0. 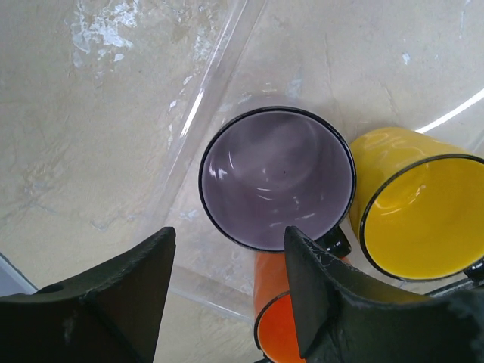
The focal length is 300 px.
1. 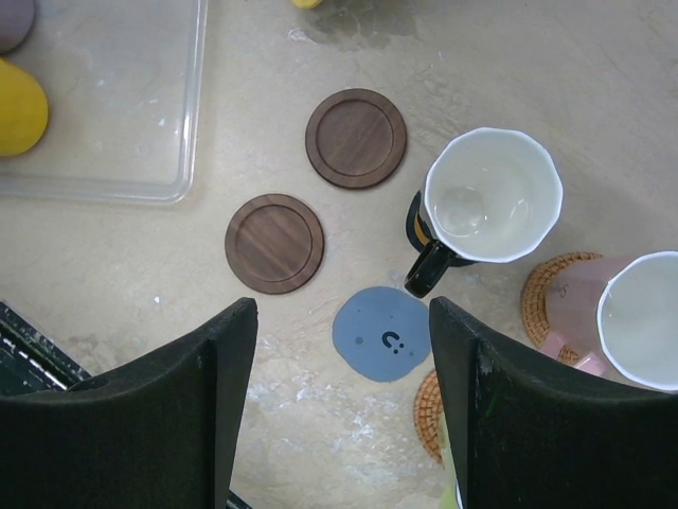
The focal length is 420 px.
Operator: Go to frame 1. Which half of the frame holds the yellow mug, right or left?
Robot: Left.
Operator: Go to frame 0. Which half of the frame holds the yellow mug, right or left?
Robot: Right.
